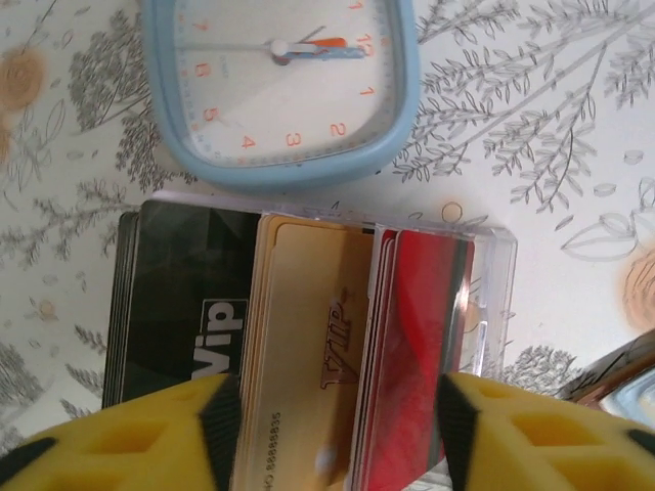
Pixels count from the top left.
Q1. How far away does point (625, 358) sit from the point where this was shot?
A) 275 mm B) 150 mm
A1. B

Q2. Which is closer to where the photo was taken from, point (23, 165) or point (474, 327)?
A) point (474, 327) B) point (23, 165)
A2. A

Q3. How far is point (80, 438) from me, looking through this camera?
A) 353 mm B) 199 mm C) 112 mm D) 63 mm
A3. D

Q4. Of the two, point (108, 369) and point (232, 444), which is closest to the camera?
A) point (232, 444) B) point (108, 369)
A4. A

